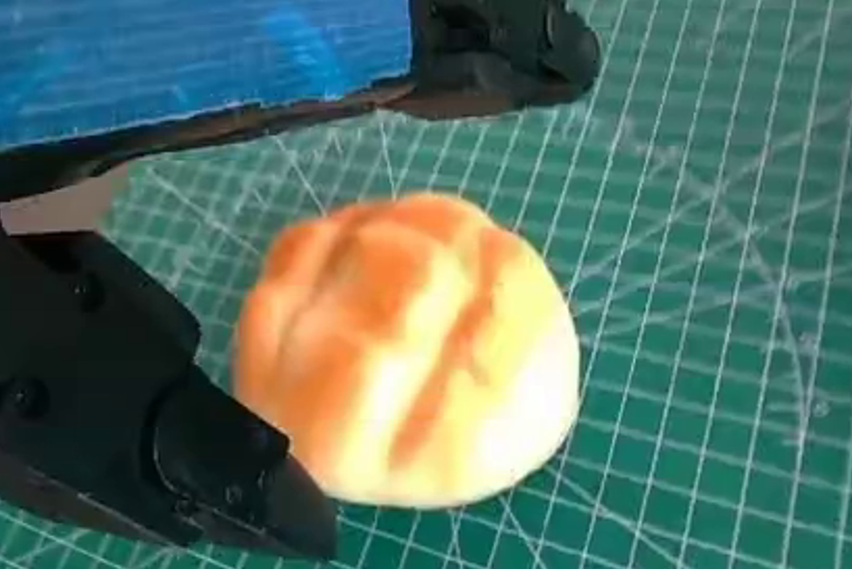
### Am I right that the bread roll is wider than 41 mm?
Yes.

### how far away is the bread roll from the camera in this shot
Report lengths in mm. Leave out the unit.
167

